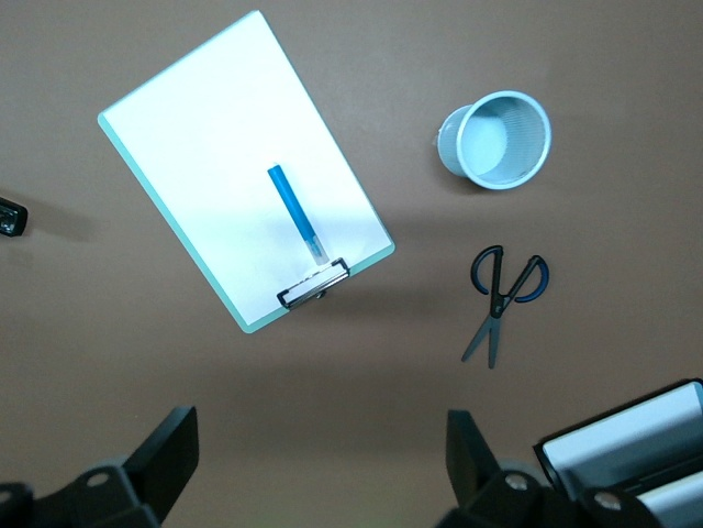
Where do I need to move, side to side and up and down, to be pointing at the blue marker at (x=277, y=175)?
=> To point right at the blue marker, I need to shift 7.4 cm to the left and 12.5 cm up.
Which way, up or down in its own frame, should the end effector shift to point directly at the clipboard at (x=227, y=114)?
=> In the end effector's frame, pointing straight at the clipboard at (x=227, y=114) requires the gripper to move up.
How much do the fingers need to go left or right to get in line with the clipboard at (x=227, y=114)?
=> The left-right offset of the clipboard with respect to the end effector is 13.0 cm to the left.
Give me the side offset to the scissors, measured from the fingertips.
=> To line the gripper up with the scissors, it needs to move 19.8 cm to the right.
